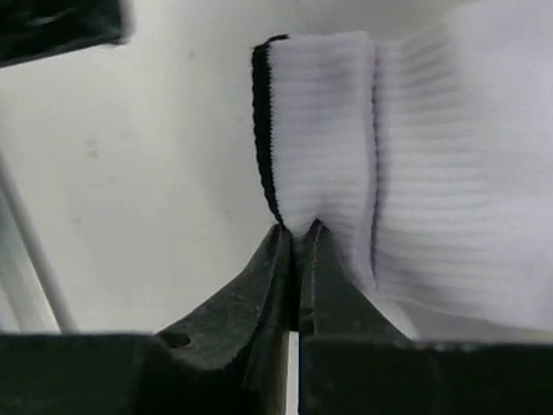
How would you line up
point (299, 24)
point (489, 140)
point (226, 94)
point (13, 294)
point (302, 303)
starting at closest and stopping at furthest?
point (302, 303)
point (489, 140)
point (299, 24)
point (226, 94)
point (13, 294)

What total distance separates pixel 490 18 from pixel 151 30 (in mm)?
149

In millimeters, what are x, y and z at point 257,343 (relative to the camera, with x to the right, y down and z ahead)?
(-2, 18, 77)

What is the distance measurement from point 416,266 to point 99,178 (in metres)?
0.17

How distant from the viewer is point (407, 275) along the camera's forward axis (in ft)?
0.47

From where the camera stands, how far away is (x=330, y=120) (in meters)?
0.14

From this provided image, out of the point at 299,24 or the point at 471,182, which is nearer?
the point at 471,182

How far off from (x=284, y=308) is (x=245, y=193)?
4.33 inches

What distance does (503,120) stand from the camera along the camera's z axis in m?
0.12

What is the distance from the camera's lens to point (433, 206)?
13.3 centimetres

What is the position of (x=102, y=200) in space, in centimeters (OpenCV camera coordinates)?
(-8.1, -0.4, 26.4)

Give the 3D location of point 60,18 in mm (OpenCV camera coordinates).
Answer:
(-33, -29, 86)

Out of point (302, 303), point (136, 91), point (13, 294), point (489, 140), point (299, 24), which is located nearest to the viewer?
point (302, 303)

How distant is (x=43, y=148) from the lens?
299mm

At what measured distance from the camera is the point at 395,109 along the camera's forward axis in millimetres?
138

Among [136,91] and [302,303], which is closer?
[302,303]

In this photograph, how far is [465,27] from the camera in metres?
0.12

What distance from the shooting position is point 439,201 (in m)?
0.13

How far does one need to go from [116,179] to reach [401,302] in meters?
0.15

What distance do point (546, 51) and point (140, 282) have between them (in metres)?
0.19

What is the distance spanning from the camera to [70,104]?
27.5cm

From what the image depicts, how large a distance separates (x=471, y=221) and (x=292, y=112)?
0.172 ft

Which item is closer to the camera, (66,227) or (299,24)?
(299,24)
